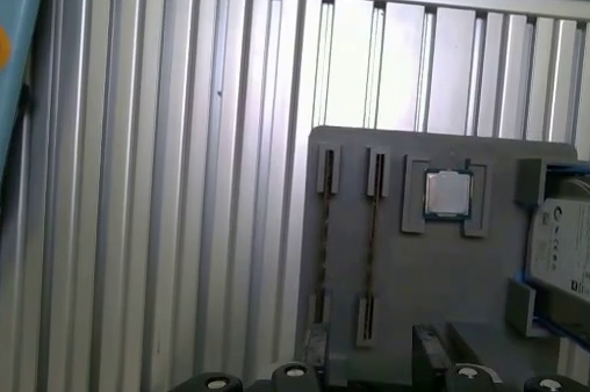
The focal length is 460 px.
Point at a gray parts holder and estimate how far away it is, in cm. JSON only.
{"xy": [386, 269], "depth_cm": 34.8}
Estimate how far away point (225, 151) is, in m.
0.348
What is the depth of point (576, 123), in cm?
35.4
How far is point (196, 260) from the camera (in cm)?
35.0
